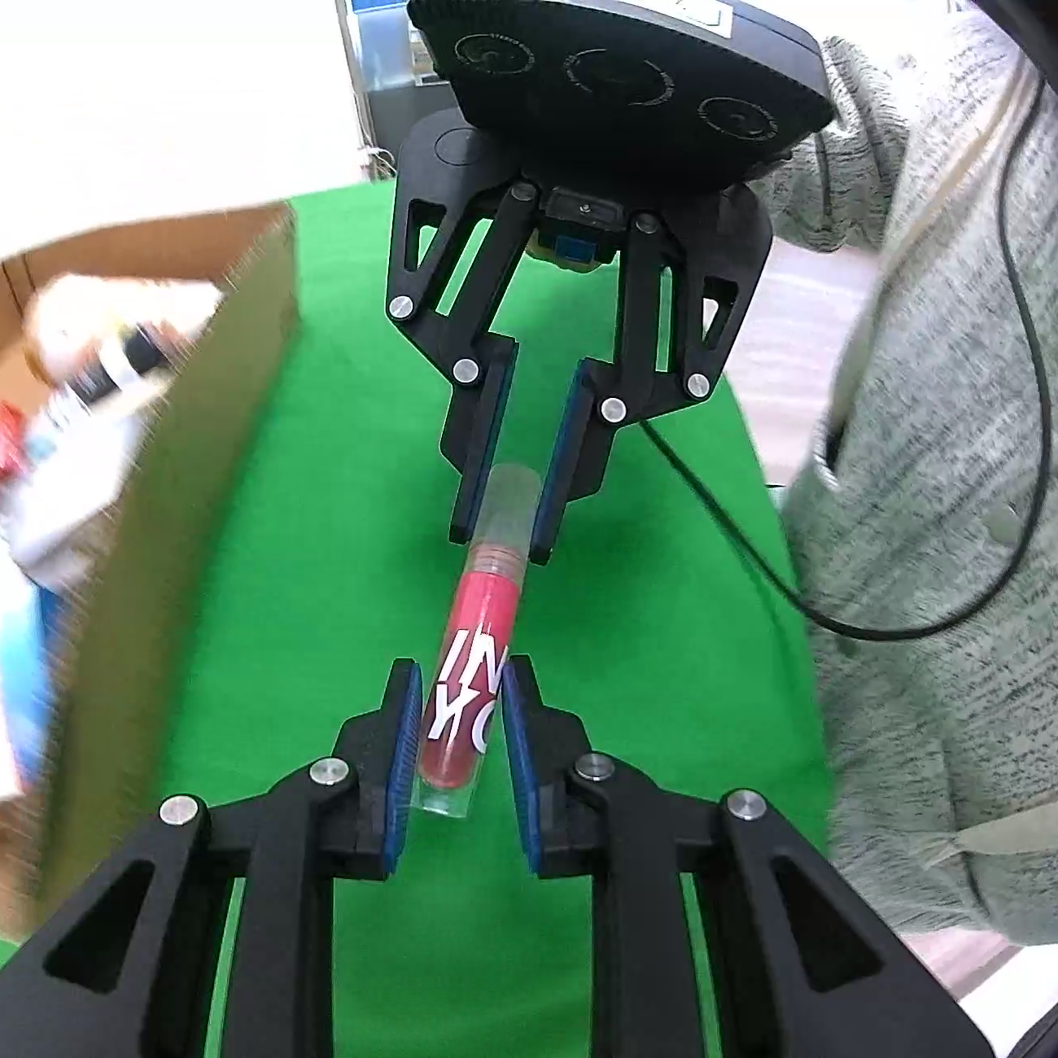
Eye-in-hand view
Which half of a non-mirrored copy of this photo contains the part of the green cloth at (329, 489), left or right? Left
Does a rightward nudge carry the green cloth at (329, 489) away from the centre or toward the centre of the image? Toward the centre
